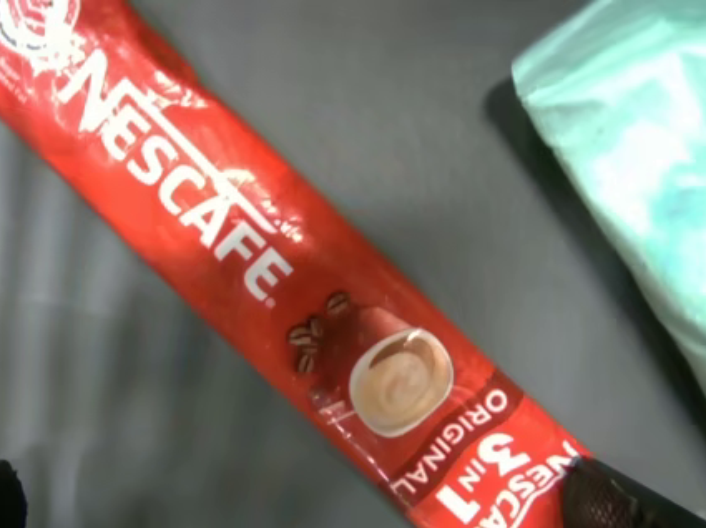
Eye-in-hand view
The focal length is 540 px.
Input: distance gripper fingertips→the packet at (67, 65)? Roughly is fine.
Output: approx. 8 cm
